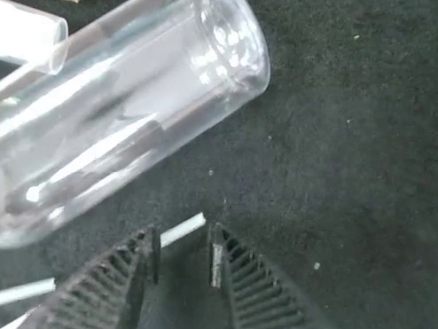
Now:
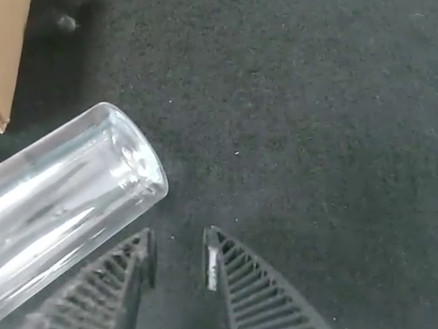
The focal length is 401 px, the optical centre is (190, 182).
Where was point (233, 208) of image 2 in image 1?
[346, 107]
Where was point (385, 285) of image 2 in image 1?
out of view
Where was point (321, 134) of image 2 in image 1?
out of view
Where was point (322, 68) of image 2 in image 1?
out of view
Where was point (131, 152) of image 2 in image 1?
[226, 33]
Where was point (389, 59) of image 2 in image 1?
out of view
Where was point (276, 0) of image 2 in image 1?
out of view
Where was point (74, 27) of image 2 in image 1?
out of view
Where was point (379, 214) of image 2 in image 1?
out of view
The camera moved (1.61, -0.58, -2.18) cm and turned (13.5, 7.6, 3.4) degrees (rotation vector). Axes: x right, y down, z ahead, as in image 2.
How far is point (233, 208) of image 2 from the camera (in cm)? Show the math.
Same point in image 1: (346, 107)
Lens distortion: small
Corrected for the turn = (346, 107) rotated by (-13.5, -7.6, -3.4) degrees = (283, 196)
Shift in x = 283 − 233 = 50 px
Pixels from centre = 283 − 190 = 93 px
Depth = (focal length × move right − pixels from centre × move ahead) / shift = (401 × 1.61 − 93 × (-2.18)) / 50 = (645.61 − (-202.74)) / 50 = 848.35 / 50 = 17.0 cm
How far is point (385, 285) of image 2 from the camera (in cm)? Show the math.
Same point in image 1: out of view, so can't triangulate
Estimated depth ≈ 17.1 cm
